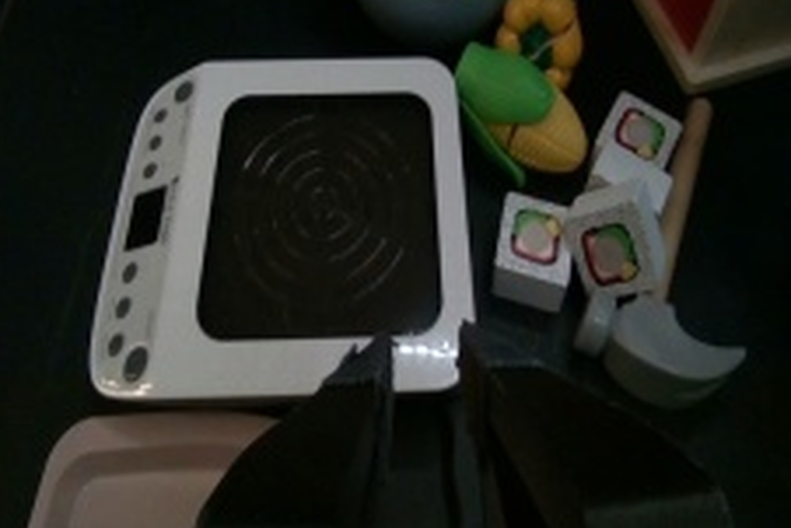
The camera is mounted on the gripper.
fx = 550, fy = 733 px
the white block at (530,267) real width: 3.5 cm
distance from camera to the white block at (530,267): 26.7 cm
